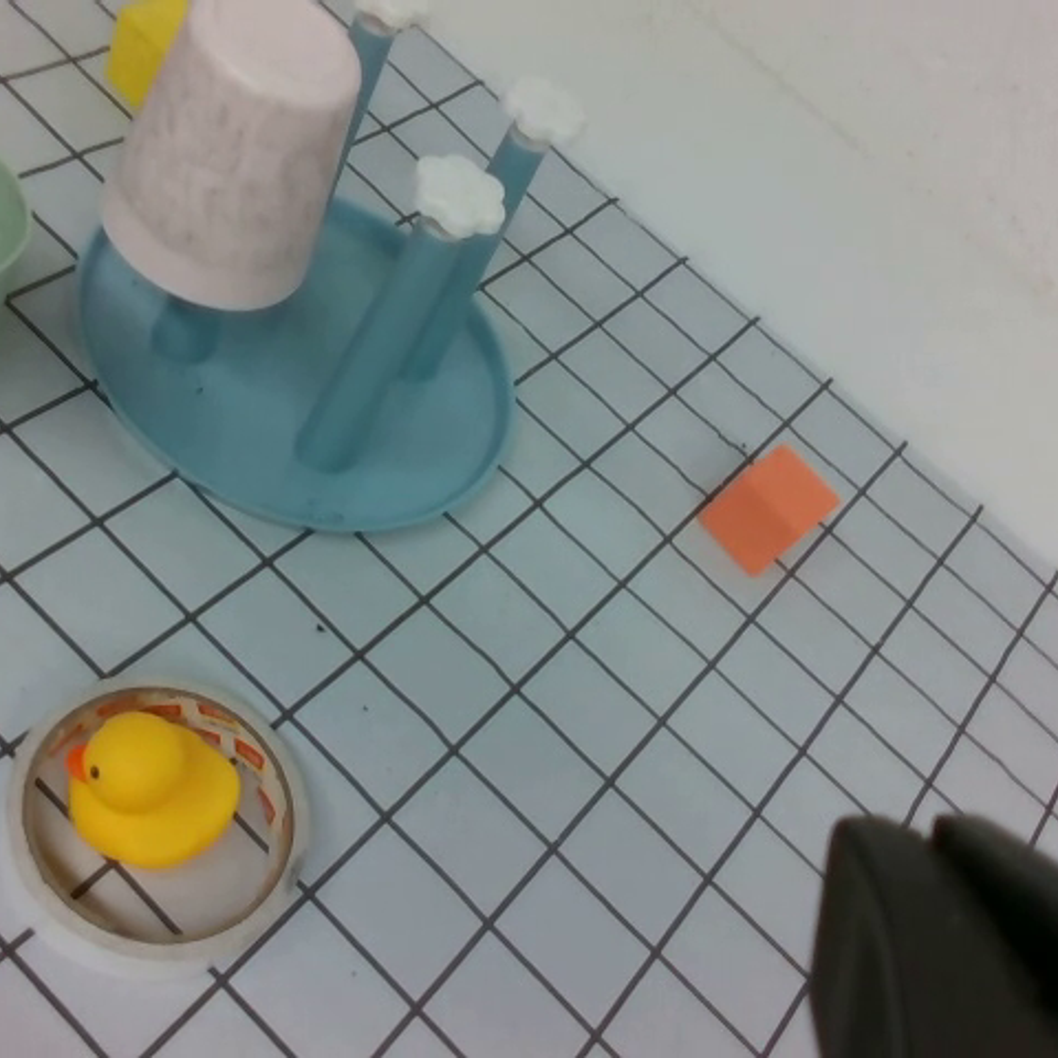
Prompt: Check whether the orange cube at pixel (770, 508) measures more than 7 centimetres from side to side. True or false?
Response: False

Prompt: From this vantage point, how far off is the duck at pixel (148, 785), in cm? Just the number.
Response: 37.7

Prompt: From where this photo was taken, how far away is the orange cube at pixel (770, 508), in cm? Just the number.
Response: 55.3

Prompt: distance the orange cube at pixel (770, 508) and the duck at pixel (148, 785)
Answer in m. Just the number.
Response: 0.299

